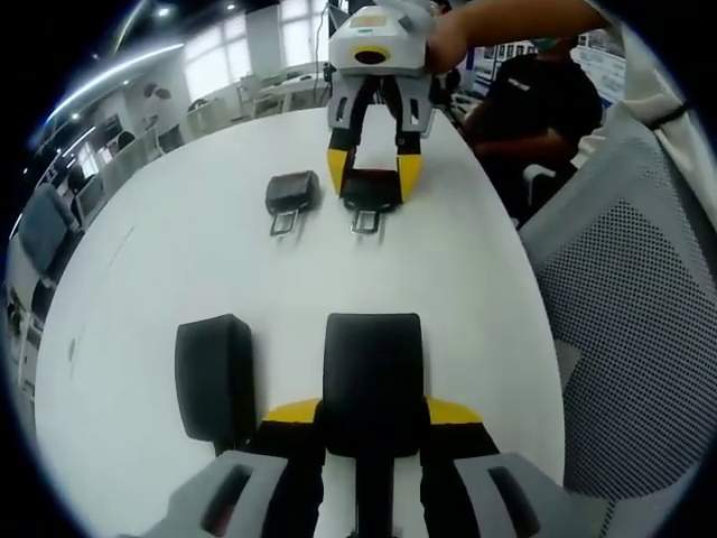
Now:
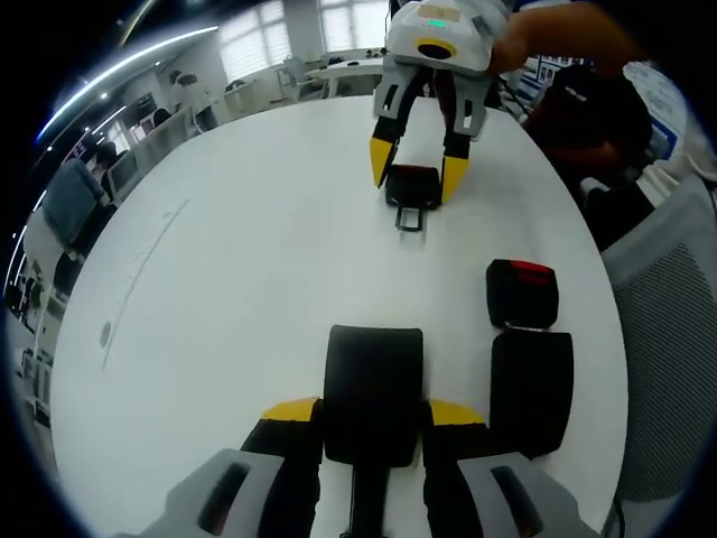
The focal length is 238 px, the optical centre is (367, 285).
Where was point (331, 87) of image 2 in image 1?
[285, 103]
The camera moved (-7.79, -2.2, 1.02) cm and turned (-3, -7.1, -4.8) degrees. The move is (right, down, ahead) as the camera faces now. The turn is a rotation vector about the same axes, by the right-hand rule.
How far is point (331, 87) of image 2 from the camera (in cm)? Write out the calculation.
In image 1: (285, 103)
Lens distortion: too large to triangulate
Depth ≈ 139.7 cm
